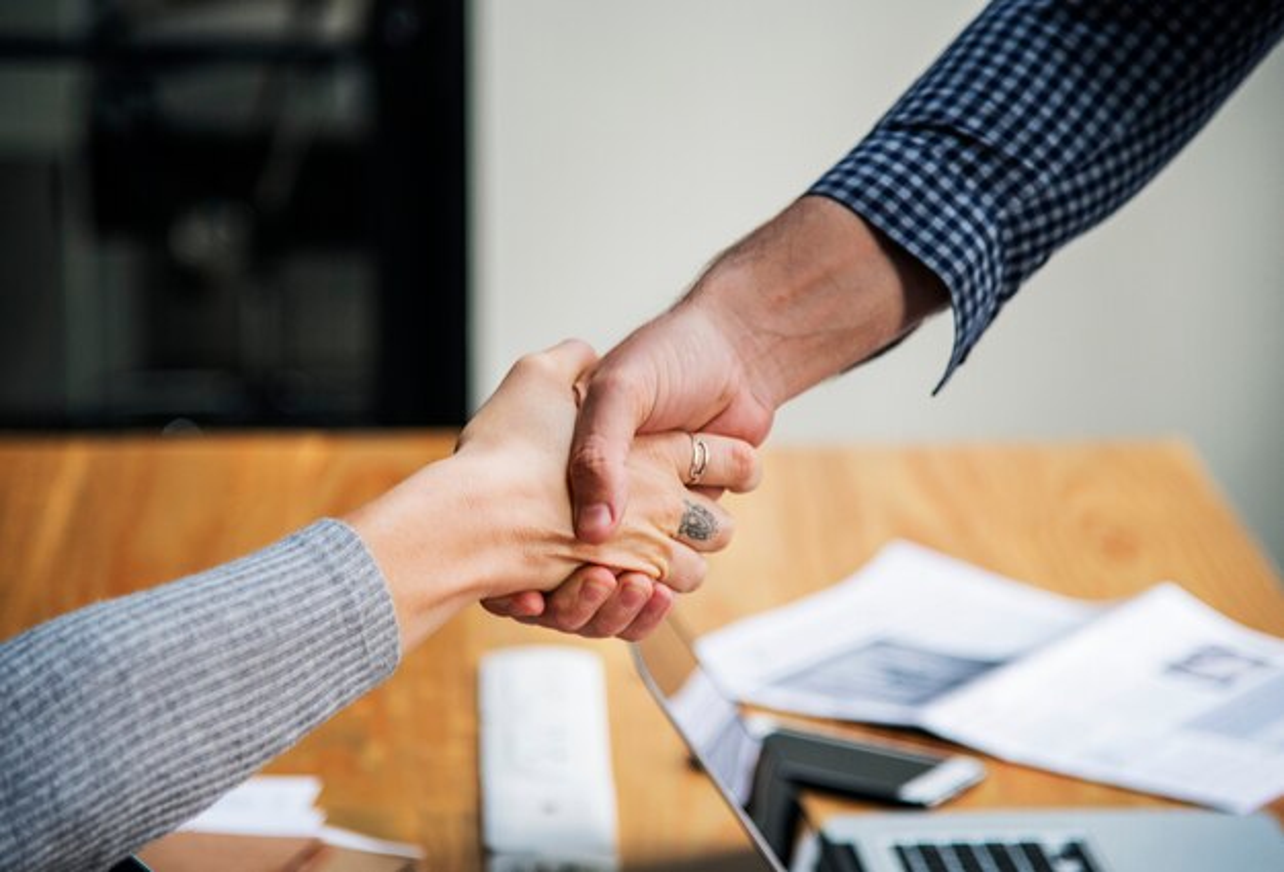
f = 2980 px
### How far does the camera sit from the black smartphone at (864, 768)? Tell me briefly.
Maybe 1.62 metres.

